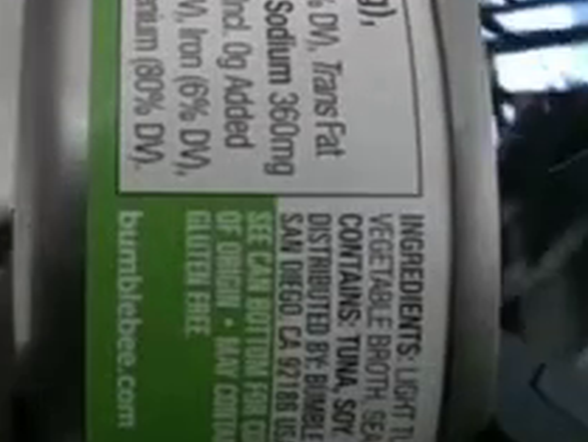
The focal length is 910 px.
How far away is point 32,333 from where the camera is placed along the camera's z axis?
65 millimetres

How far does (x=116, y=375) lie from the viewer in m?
0.065

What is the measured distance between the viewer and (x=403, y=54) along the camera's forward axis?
71 mm

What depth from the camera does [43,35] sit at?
0.068 m

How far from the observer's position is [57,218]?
63 millimetres

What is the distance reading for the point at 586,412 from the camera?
7.2cm

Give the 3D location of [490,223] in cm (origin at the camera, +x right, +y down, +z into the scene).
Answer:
(1.4, 0.0, 7.0)

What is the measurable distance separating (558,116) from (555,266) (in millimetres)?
66

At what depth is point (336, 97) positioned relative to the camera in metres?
0.069

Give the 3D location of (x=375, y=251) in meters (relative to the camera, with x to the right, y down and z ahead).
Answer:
(0.005, 0.002, 0.067)

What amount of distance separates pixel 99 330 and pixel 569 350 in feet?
0.990

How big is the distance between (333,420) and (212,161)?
0.068 feet

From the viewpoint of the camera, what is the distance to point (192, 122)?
2.58 inches

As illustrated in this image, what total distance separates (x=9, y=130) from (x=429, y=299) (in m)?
0.441

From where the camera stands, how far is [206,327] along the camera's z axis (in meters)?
0.064

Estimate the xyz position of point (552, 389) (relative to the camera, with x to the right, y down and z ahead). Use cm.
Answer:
(1.9, 1.3, 7.5)

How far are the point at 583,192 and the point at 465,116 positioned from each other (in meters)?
0.291
